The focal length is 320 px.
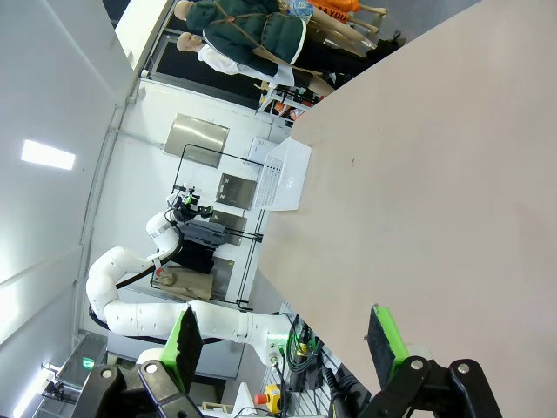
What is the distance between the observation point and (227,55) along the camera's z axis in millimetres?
1821

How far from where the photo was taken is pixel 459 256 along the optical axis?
321mm

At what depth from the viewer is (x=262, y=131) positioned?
4348 mm

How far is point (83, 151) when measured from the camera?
118.18 inches

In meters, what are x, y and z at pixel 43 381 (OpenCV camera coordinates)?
(-2.723, 1.843, 2.545)

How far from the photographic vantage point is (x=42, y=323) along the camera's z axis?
2724mm

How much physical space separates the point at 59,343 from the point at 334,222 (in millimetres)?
4346

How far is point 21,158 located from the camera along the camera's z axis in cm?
182.1

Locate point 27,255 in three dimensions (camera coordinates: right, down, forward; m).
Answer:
(-2.316, 0.310, 2.214)

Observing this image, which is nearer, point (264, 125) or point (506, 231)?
point (506, 231)

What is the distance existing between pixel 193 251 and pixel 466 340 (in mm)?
4112

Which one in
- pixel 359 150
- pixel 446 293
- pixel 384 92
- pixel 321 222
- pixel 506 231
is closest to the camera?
pixel 506 231

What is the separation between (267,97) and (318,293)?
2.814 meters

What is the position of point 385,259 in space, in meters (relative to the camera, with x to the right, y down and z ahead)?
(0.159, 0.057, 0.458)

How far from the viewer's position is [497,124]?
0.293 m

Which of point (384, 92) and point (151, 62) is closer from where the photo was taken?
point (384, 92)

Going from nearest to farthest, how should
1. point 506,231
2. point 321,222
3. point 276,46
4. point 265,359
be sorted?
point 506,231, point 321,222, point 265,359, point 276,46

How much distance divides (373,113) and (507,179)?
37.0cm

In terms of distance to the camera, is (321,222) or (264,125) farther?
(264,125)

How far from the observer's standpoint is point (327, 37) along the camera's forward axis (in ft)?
7.007

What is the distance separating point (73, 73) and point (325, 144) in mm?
2643

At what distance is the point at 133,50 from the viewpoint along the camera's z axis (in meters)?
3.231

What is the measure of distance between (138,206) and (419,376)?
4.342 metres
